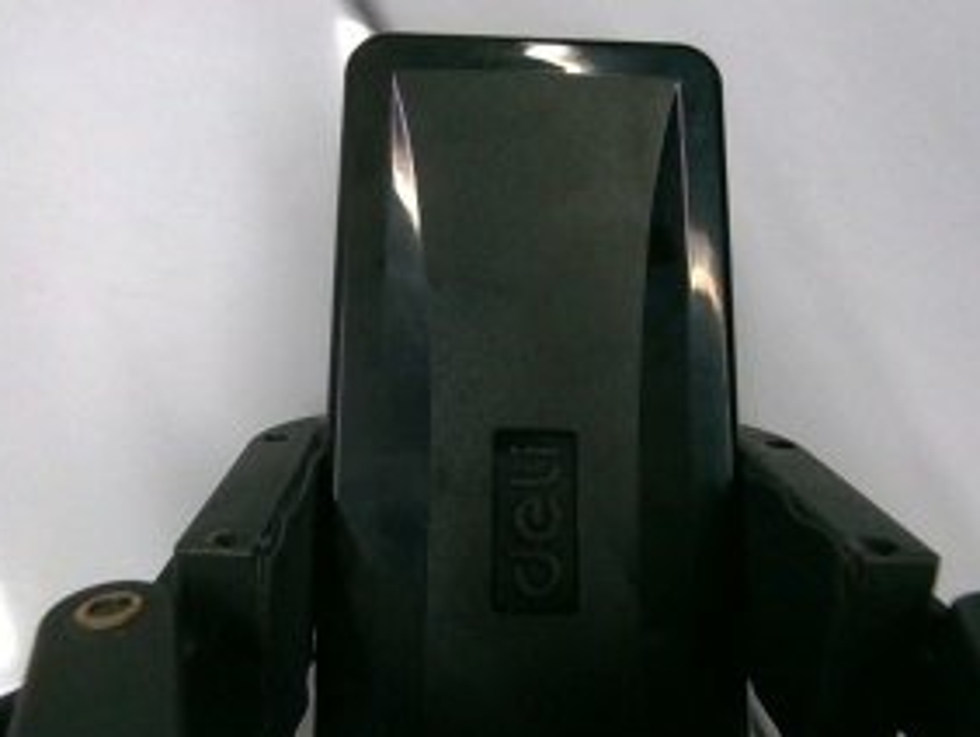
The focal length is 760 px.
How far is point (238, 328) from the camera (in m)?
0.117
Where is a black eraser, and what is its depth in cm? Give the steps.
Position in the image: (533, 432)
Opposite edges: (335, 432), (731, 432)
Apparent size = 731 - 335 = 396 px
Physical size ≈ 4.1 cm
Distance from the camera = focal length · physical size / apparent size = 760 · 4.1 / 396 = 7.9 cm
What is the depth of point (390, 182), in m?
0.081
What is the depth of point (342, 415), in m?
0.077
